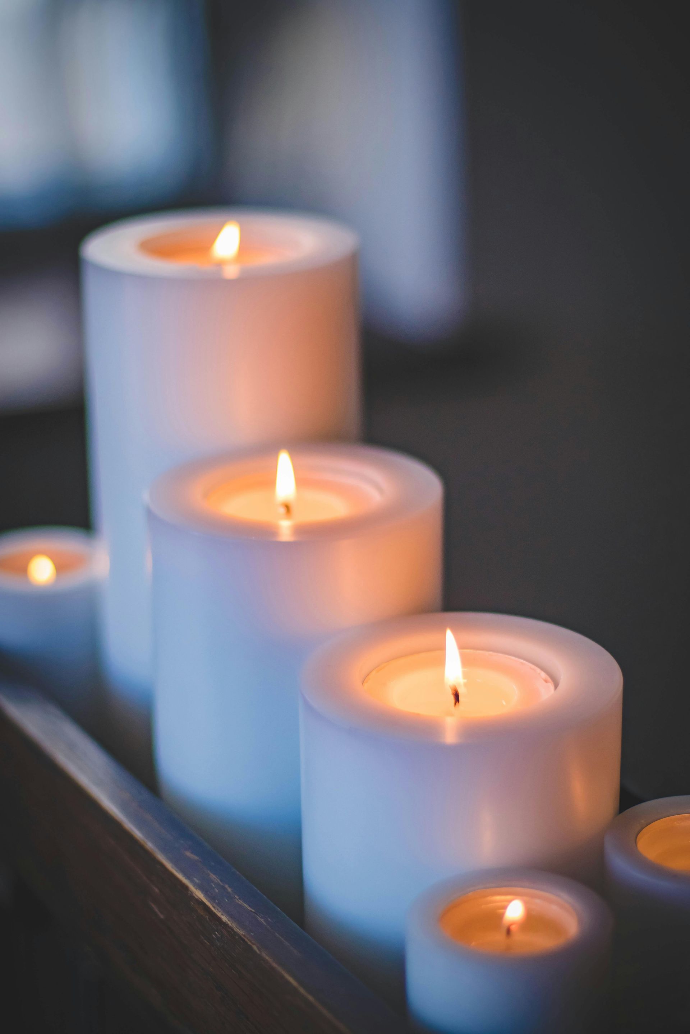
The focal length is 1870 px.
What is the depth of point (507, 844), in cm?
50.3
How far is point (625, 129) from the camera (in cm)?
75.8
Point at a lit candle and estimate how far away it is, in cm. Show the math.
Location: (202, 380)
Edges: (119, 752), (264, 214)
Apparent span = sqrt((264 - 119)^2 + (752 - 214)^2) = 557 px
Real span: about 19.5 cm
Distance = focal length * real span / apparent span = 1870 * 19.5 / 557 = 65.5 cm
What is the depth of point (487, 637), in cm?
55.8
